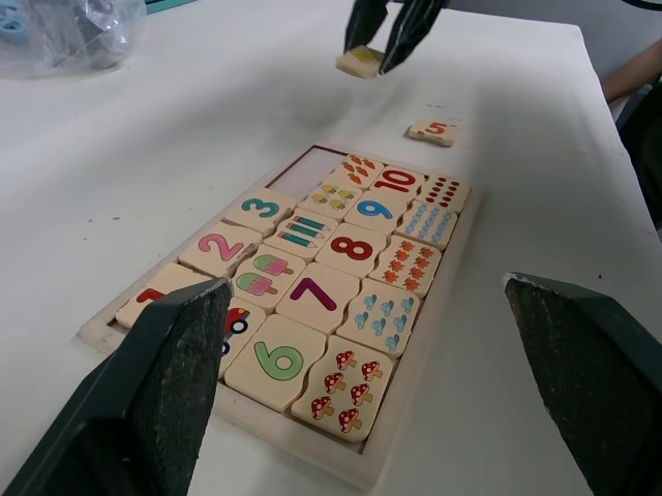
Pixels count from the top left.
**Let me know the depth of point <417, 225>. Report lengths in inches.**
approximately 9in

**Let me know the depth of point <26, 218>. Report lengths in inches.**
approximately 8in

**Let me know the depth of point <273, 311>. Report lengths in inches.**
approximately 7in

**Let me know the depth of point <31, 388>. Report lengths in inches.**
approximately 6in

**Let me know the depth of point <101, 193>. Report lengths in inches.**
approximately 9in

